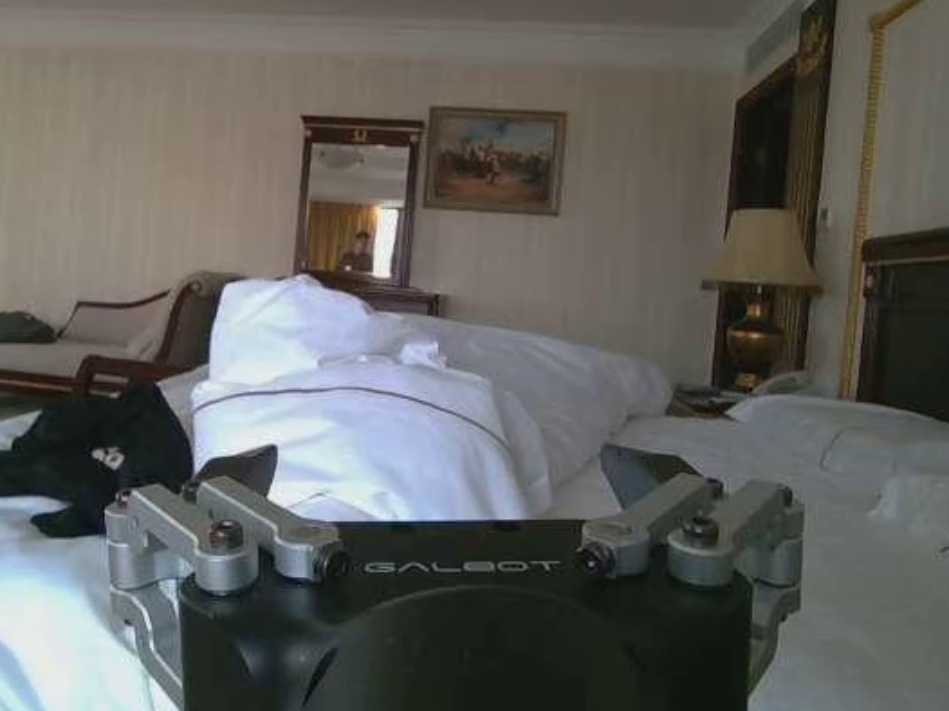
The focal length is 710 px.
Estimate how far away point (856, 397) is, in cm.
226.2
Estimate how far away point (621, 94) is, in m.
4.03
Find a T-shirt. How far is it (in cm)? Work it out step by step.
Position in the image: (85, 459)
Edge pixels: (25, 497), (174, 412)
Span in the image = √((174 − 25)² + (497 − 412)²) = 172 px
True span ≈ 23.3 cm
Depth = focal length × true span ÷ span in the image = 710 × 23.3 ÷ 172 = 96.2 cm
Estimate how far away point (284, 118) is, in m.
4.30
